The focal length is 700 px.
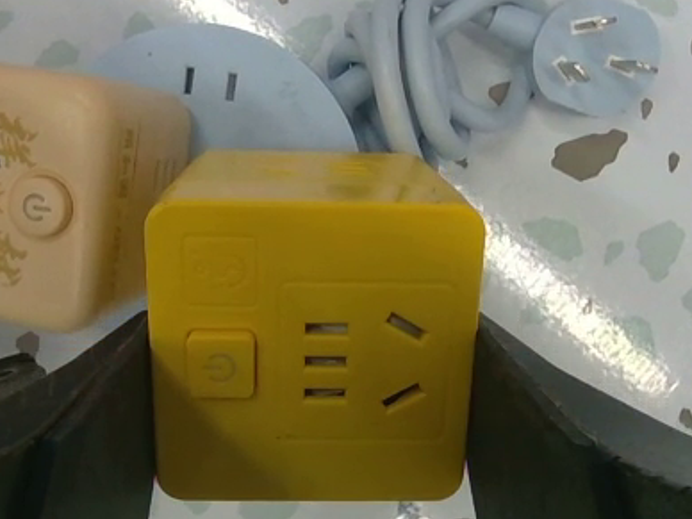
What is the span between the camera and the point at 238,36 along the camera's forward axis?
19.7 centimetres

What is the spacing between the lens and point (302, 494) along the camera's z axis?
0.130 meters

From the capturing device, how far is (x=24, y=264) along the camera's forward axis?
145 millimetres

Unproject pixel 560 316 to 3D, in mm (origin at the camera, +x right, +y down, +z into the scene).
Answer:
(71, 19, 237)

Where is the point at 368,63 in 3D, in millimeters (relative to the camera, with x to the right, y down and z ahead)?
(6, -56, 198)

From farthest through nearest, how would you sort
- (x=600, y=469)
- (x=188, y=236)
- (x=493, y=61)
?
(x=493, y=61)
(x=188, y=236)
(x=600, y=469)

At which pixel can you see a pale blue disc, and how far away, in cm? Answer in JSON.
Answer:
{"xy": [202, 77], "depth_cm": 19.8}

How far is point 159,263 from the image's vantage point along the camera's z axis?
11.8cm

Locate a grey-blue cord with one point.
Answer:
(421, 56)

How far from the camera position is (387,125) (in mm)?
191

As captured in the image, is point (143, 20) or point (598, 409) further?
point (143, 20)

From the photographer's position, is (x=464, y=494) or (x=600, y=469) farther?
(x=464, y=494)

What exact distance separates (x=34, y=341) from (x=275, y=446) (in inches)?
5.79

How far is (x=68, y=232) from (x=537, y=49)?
0.150 m

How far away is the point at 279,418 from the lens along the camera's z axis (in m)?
0.127

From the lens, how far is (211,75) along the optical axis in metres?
0.197

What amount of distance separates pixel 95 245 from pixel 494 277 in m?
0.137

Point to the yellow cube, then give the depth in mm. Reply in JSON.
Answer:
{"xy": [314, 323], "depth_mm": 125}

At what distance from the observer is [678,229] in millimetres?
234
